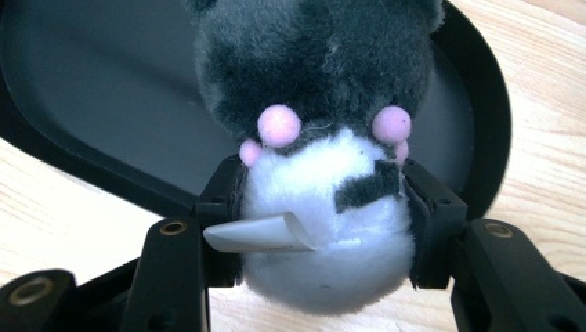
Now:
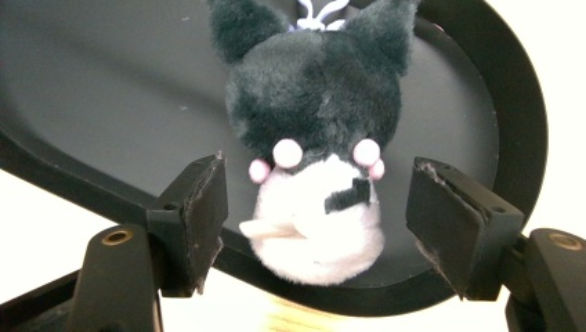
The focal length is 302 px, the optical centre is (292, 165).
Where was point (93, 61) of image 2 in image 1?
[109, 59]
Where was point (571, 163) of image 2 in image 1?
[538, 159]
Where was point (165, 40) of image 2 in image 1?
[175, 41]
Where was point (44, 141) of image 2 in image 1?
[66, 132]
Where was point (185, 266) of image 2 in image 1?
on the gripper
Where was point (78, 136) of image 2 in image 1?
[96, 127]
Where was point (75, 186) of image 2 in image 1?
[95, 173]
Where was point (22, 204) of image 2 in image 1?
[47, 188]
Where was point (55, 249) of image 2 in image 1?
[77, 229]
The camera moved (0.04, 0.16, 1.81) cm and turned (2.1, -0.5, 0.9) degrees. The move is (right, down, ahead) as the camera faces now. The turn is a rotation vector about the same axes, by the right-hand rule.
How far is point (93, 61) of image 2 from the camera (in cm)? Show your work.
Match in image 1: (109, 59)
Lens distortion: small
With the camera's turn undone = (109, 59) rotated by (-2.1, 0.5, -0.9) degrees = (113, 75)
Parallax in x = 113 - 93 = 20 px
Pixels from centre = 113 - 292 = -179 px
Depth = (focal length * move right - pixels from centre * move ahead) / parallax = (302 * 0.04 - (-179) * 1.81) / 20 = (12.08 - (-323.99)) / 20 = 336.07 / 20 = 16.8 cm
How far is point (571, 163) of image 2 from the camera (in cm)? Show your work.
Match in image 1: (538, 159)
Lens distortion: small
With the camera's turn undone = (538, 159) rotated by (-2.1, 0.5, -0.9) degrees = (542, 166)
Parallax in x = 542 - 571 = -29 px
Pixels from centre = 542 - 292 = 250 px
Depth = (focal length * move right - pixels from centre * move ahead) / parallax = (302 * 0.04 - 250 * 1.81) / (-29) = (12.08 - 452.5) / (-29) = -440.42 / (-29) = 15.2 cm
